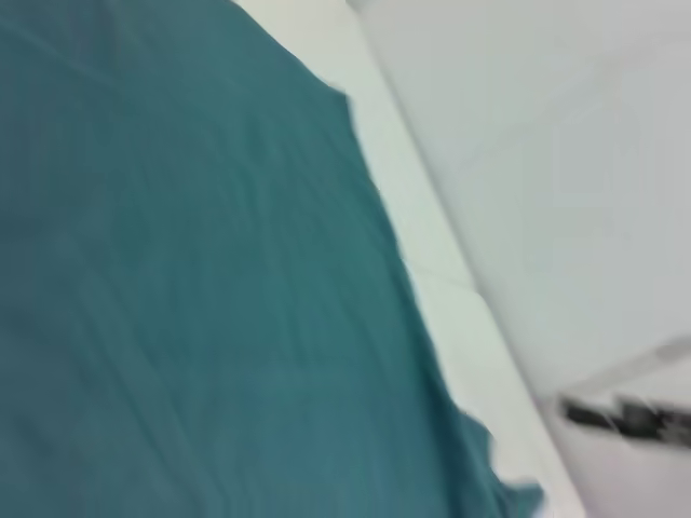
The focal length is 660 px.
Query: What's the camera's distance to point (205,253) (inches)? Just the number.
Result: 16.6
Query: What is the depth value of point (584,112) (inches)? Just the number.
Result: 33.4
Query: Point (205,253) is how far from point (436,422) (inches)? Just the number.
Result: 10.3
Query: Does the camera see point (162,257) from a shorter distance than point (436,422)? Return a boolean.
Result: True
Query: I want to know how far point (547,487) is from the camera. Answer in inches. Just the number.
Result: 28.5
